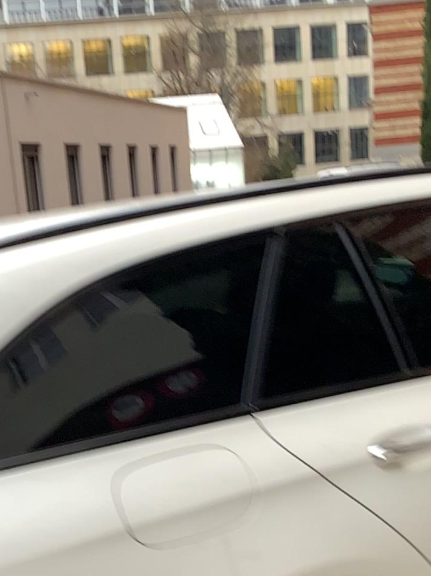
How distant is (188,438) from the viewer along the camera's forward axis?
178 cm

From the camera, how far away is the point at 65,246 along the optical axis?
6.25ft

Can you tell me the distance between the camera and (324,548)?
1797 mm

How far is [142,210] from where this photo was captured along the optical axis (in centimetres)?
197

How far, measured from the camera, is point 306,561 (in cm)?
177

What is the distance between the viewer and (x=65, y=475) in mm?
1659

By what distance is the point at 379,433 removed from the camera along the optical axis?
1.95 metres

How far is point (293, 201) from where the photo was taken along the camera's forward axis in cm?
217

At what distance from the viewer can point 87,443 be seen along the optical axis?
1723 millimetres
